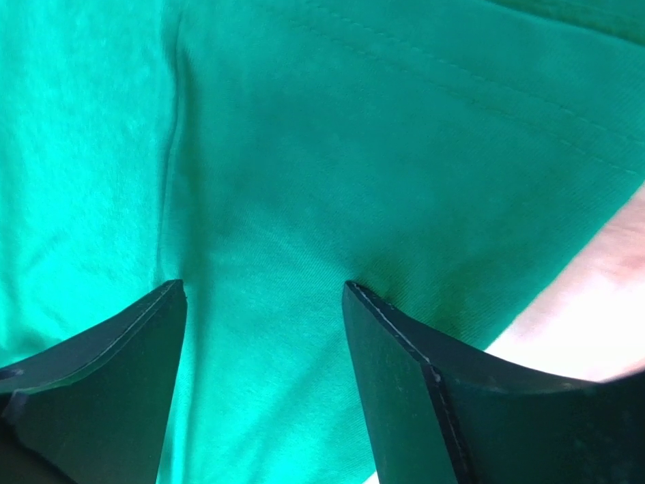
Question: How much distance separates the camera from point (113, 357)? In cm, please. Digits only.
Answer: 8.1

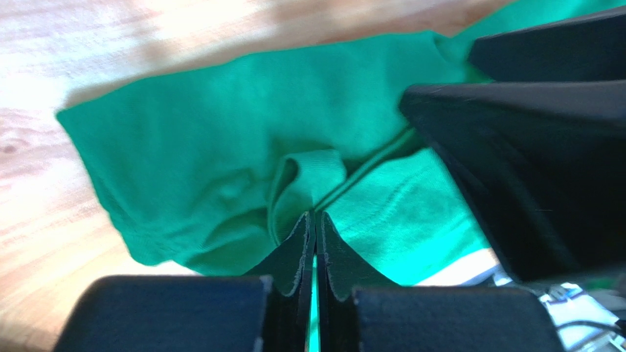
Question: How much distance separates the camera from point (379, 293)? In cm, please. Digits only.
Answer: 3.2

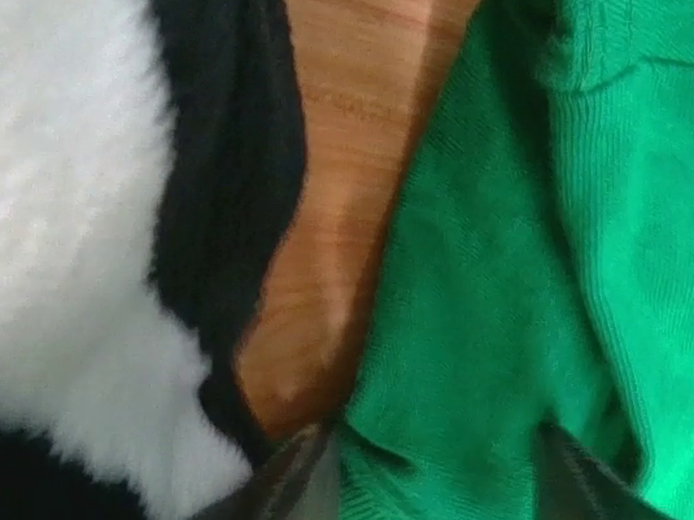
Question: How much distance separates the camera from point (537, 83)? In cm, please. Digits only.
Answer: 12.6

